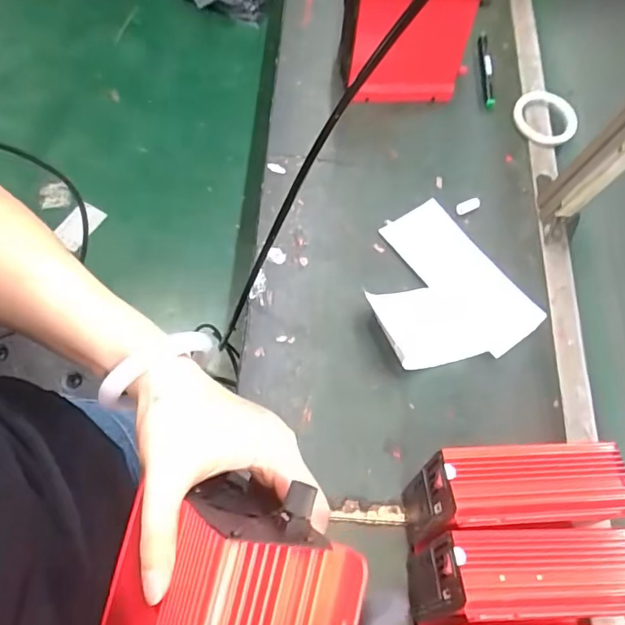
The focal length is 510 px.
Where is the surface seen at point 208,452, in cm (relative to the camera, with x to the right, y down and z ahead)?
(-5.5, 7.4, 26.8)

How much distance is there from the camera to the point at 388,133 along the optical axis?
0.722 m

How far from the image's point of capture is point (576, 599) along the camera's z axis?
39.9 centimetres

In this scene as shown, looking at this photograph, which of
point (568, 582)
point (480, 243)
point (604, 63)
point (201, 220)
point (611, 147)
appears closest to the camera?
point (568, 582)

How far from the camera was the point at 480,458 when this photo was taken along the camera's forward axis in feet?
1.447

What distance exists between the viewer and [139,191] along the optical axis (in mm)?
1486

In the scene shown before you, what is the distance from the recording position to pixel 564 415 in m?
0.604

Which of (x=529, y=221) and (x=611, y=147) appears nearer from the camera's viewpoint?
(x=611, y=147)

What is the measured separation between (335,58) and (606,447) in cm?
63.2

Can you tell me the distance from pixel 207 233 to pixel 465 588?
125.7cm

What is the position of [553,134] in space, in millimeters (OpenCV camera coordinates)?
(356, -262, 749)

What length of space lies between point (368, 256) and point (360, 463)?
0.261 m

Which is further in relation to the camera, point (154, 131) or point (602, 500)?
point (154, 131)

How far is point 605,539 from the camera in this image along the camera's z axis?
43.1 centimetres

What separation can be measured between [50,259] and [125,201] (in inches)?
49.20

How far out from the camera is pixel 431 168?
2.322 ft

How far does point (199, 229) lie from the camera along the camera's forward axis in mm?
1495

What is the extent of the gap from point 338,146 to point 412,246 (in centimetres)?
17.6

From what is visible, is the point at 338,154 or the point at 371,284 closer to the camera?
the point at 371,284

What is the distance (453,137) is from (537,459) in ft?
1.558

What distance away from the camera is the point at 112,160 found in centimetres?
147.2

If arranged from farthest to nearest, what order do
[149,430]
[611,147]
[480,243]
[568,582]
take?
1. [480,243]
2. [611,147]
3. [568,582]
4. [149,430]

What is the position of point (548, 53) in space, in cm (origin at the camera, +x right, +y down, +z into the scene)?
(41.5, -45.6, 89.3)
